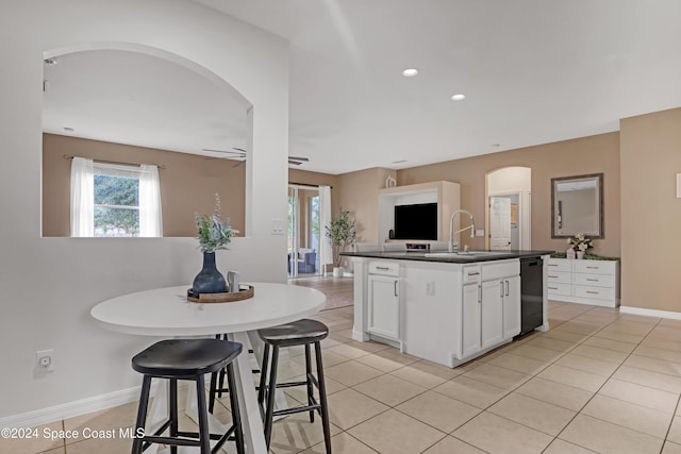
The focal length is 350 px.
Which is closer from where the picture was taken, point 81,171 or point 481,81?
point 481,81

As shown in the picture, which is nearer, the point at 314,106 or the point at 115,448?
the point at 115,448

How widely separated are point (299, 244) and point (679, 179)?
6914mm

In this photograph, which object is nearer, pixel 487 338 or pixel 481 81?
pixel 487 338

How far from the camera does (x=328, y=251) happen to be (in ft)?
29.2

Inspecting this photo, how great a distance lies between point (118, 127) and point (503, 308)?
5.78 m

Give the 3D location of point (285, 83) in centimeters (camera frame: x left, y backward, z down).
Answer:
(45, -288, -119)

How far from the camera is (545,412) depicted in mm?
2121

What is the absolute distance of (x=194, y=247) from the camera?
8.01 feet

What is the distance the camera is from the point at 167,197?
22.2 ft

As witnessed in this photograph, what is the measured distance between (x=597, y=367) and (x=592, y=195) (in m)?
3.85

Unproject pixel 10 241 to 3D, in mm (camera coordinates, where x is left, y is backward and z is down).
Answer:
(1729, -1819, 78)

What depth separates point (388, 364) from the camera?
2898 mm

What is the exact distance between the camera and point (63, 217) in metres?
5.75

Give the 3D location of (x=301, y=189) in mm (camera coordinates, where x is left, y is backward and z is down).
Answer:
(983, -8797, -942)

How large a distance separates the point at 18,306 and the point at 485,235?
697 centimetres

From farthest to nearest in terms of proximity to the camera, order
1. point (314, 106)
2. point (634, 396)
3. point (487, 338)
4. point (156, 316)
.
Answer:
point (314, 106) > point (487, 338) > point (634, 396) > point (156, 316)

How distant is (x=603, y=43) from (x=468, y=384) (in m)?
3.02

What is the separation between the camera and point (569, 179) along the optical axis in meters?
5.88

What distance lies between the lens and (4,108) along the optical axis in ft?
5.92

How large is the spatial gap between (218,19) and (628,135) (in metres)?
5.38

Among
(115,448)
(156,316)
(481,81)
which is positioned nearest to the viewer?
(156,316)

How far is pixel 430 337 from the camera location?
295cm
